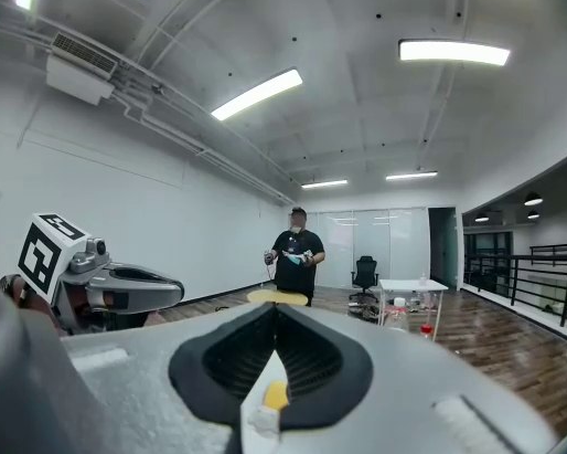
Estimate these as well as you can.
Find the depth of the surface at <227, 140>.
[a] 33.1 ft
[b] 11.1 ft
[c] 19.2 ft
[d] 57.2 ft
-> b
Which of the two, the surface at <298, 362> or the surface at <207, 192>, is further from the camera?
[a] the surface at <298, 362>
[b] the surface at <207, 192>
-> b
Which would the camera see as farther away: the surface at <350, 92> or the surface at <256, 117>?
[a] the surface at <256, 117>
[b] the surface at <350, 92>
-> a
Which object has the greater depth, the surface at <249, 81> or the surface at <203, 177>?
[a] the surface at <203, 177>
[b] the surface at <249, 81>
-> a
